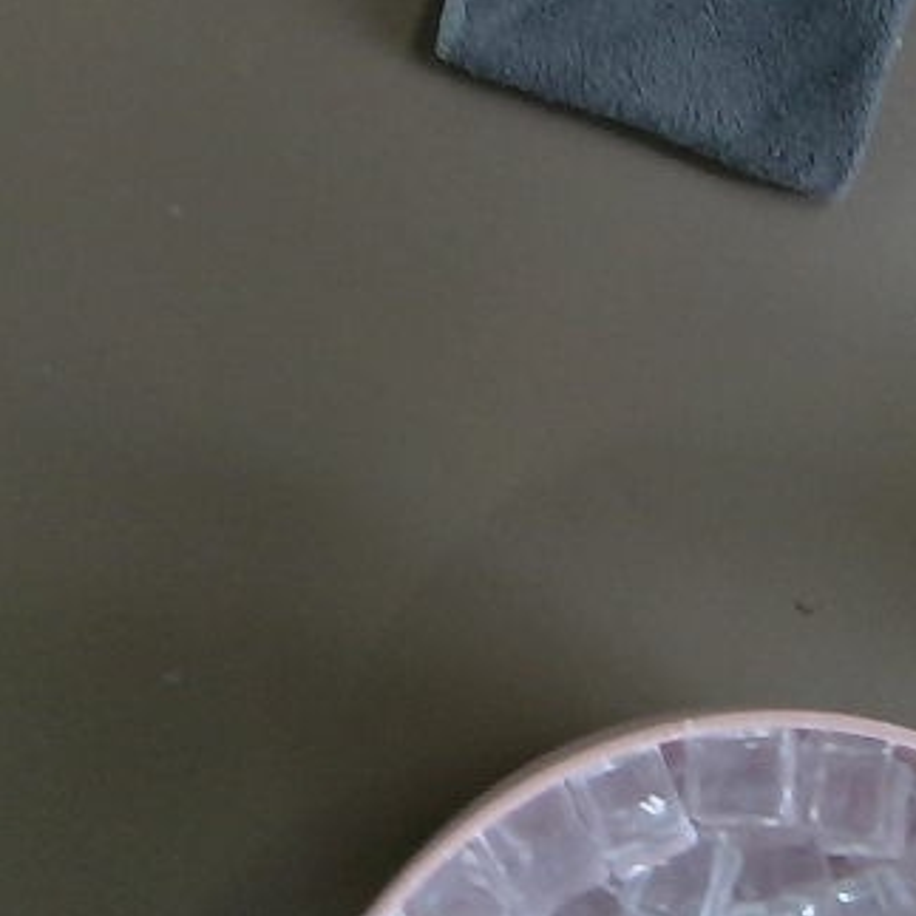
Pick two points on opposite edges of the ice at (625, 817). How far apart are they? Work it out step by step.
Physical span ≈ 1.9 cm
Edges: (594, 832), (676, 793)
Apparent span = √((676 − 594)² + (832 − 793)²) = 91 px
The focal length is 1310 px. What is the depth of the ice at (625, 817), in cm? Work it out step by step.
Depth = focal length × physical span ÷ apparent span = 1310 × 1.9 ÷ 91 = 27.4 cm
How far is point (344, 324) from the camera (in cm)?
35.3
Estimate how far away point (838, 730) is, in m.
0.266
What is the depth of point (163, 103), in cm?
34.9
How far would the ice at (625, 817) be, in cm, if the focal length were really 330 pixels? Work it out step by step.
Depth = focal length × physical span ÷ apparent span = 330 × 1.9 ÷ 91 = 6.9 cm
